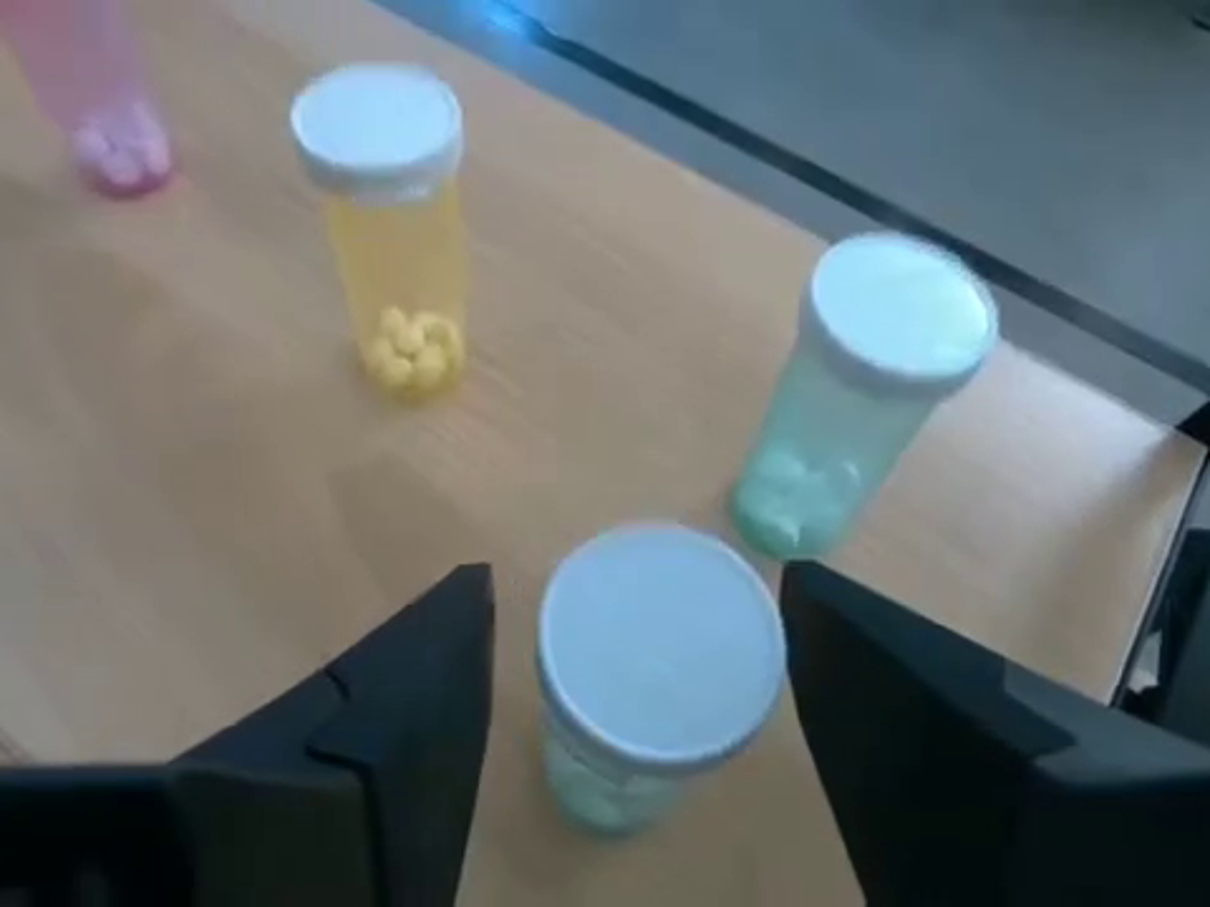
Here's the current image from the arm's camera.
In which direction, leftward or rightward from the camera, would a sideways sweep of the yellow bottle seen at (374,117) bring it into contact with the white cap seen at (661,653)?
rightward
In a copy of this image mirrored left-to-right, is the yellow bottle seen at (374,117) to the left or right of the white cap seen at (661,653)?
right
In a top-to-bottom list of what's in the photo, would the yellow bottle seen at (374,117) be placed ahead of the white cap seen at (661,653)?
yes
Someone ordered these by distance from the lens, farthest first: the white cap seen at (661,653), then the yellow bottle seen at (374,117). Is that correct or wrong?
wrong
